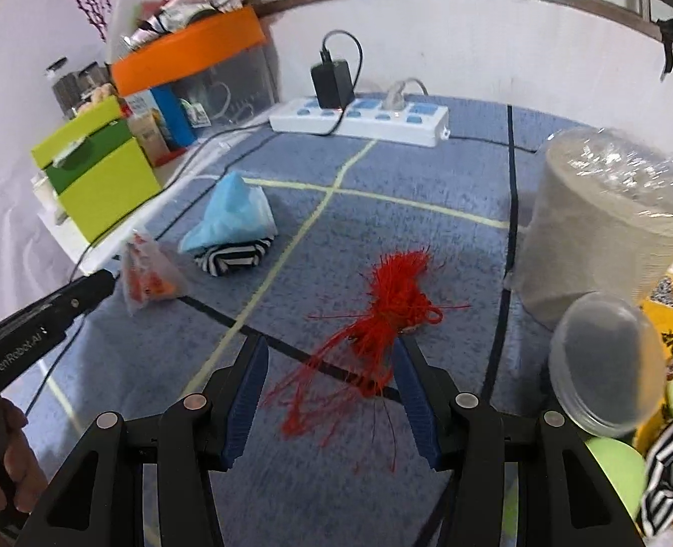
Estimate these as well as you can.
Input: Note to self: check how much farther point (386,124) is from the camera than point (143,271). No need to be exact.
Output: 12 cm
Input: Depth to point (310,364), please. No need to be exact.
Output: 18 cm
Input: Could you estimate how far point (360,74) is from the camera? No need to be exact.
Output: 46 cm
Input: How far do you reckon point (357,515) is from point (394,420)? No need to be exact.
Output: 6 cm
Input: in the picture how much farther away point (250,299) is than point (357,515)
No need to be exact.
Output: 11 cm
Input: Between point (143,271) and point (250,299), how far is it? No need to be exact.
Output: 10 cm
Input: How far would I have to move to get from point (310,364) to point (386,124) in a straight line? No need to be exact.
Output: 29 cm
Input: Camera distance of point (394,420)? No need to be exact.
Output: 15 cm
